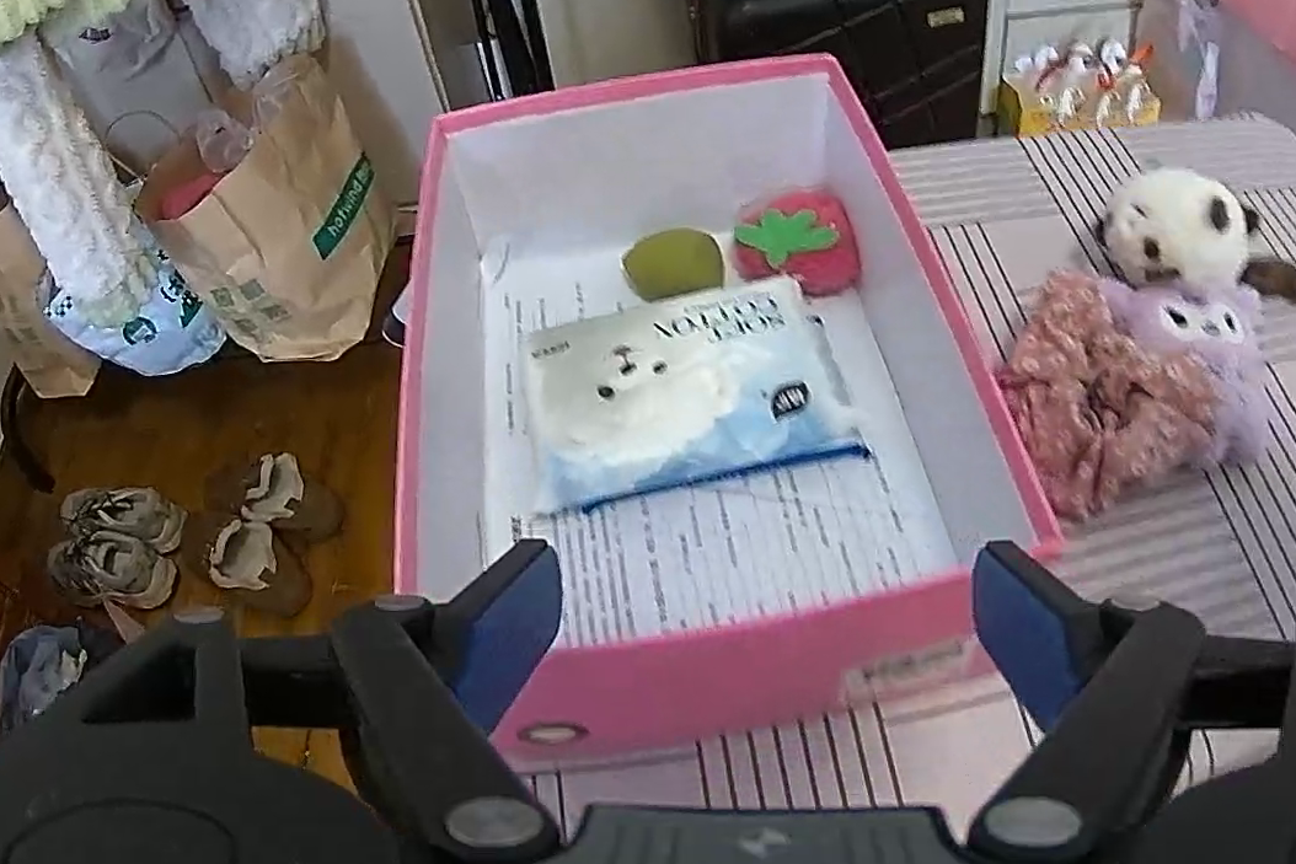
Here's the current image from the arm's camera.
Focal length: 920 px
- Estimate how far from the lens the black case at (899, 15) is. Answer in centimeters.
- about 102.8 cm
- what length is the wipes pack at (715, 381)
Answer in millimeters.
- about 134 mm
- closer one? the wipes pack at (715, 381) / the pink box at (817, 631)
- the pink box
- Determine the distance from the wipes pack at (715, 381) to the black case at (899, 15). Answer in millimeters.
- about 770 mm
